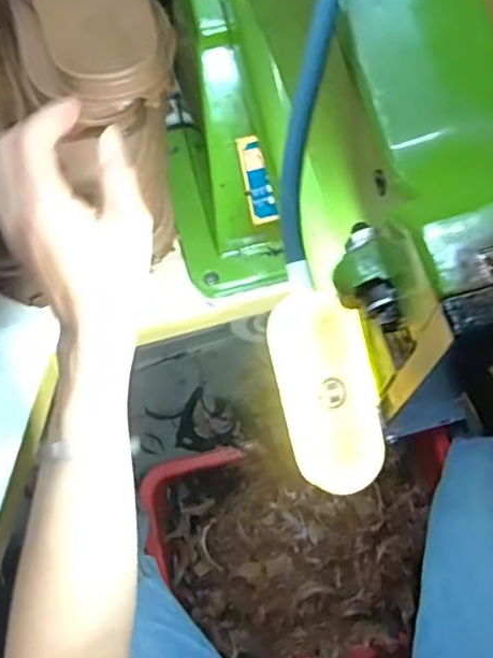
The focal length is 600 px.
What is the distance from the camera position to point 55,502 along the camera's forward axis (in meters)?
0.350

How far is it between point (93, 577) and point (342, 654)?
28.81 inches

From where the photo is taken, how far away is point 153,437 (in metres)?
1.346

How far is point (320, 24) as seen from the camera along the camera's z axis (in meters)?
0.203

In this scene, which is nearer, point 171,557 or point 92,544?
point 92,544

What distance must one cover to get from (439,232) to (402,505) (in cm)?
97.3

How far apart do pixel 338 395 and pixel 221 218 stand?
0.351 m

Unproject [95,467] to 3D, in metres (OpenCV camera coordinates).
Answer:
(-0.090, 0.082, 0.361)

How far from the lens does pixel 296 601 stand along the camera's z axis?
966 mm

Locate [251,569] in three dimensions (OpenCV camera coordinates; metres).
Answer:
(0.009, 0.389, 0.978)

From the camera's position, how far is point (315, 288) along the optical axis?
22.7 centimetres

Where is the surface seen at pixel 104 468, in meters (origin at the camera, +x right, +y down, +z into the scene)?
(-0.085, 0.084, 0.367)

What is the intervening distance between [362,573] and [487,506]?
0.398m

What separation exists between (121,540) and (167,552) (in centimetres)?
70.9

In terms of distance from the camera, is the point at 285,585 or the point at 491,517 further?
the point at 285,585

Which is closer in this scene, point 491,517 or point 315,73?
point 315,73

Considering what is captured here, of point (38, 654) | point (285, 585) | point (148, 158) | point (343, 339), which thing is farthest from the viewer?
point (285, 585)

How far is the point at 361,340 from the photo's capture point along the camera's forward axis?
0.225 metres

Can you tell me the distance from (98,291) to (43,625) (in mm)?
192

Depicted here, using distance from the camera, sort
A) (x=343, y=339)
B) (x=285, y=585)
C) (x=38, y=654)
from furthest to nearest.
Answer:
(x=285, y=585), (x=38, y=654), (x=343, y=339)

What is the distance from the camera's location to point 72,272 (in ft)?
1.071

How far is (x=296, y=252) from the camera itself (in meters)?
0.229

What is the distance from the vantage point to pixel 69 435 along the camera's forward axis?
0.348 meters
